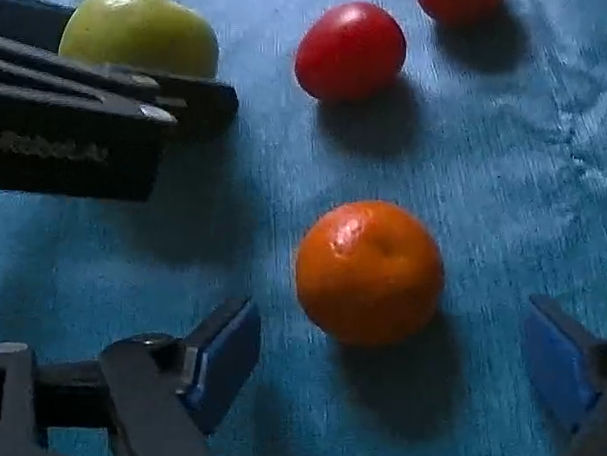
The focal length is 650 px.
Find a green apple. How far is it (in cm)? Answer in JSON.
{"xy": [128, 22], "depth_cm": 18.5}
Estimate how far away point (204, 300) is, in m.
0.183
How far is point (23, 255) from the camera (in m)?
0.201
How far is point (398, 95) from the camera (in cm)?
20.8
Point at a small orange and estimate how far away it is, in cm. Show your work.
Position in the image: (369, 269)
Edge pixels: (294, 273), (443, 273)
Span in the image = 443 − 294 = 149 px
True span ≈ 3.6 cm
Depth = focal length × true span / span in the image = 650 × 3.6 / 149 = 15.7 cm
